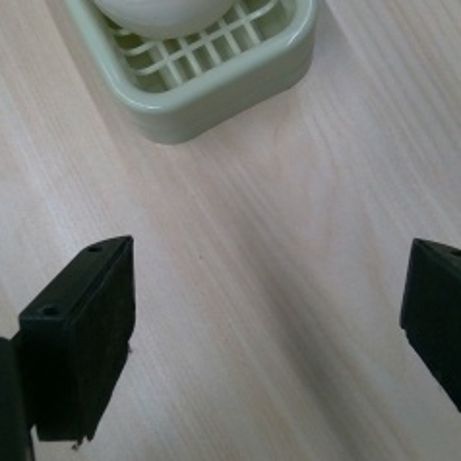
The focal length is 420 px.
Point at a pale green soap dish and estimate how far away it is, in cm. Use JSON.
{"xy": [184, 82], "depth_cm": 16.7}
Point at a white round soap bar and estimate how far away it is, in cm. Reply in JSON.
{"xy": [155, 24], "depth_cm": 15.2}
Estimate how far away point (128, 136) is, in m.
0.187
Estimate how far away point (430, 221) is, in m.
0.176
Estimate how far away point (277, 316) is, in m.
0.177
